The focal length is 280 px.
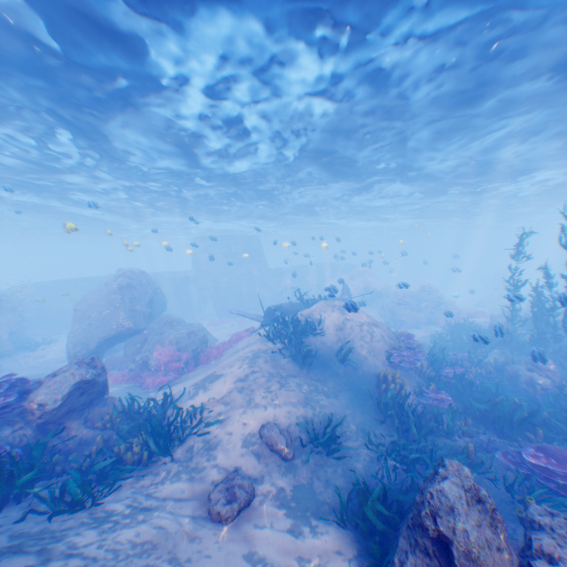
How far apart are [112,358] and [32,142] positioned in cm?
1267

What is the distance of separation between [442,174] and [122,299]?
24.8 meters

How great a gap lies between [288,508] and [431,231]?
59.5 m

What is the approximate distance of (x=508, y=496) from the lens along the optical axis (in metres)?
6.57

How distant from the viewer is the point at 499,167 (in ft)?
69.3

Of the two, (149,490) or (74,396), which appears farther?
(74,396)

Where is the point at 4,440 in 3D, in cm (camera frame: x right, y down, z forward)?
(-676, 382, 688)

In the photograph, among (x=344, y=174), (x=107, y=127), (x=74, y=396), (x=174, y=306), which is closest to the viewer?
(x=74, y=396)

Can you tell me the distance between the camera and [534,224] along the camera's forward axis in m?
50.3

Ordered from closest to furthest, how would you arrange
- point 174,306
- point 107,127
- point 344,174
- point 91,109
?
1. point 91,109
2. point 107,127
3. point 344,174
4. point 174,306

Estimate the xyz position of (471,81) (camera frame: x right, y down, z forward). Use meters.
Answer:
(7.49, -8.02, 11.28)

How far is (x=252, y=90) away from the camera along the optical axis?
1144cm

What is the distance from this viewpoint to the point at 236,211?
108 feet

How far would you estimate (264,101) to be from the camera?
12.2 m

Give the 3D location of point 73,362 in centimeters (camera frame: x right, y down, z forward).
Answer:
(-671, 253, 904)

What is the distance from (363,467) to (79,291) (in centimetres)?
3496

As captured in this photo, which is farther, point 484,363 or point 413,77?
point 484,363

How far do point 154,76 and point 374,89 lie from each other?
856 centimetres

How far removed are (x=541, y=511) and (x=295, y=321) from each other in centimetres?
945

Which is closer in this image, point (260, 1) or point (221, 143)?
point (260, 1)

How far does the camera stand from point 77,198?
25797 mm

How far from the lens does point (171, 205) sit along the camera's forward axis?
29.3 m

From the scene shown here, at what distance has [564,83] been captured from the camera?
11.6m
